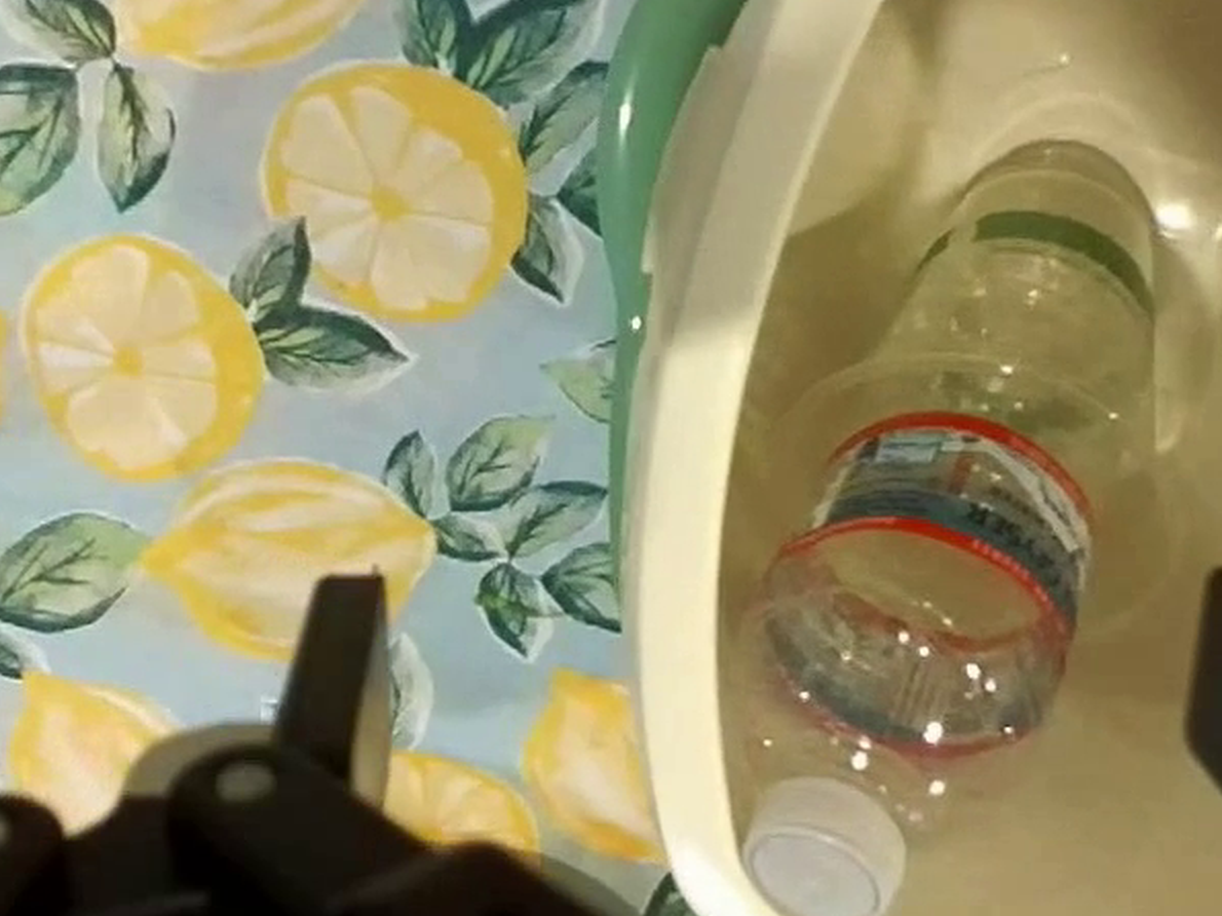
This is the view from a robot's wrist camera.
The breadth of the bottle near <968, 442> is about 6.1 cm.
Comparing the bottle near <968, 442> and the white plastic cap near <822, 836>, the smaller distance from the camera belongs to the white plastic cap.
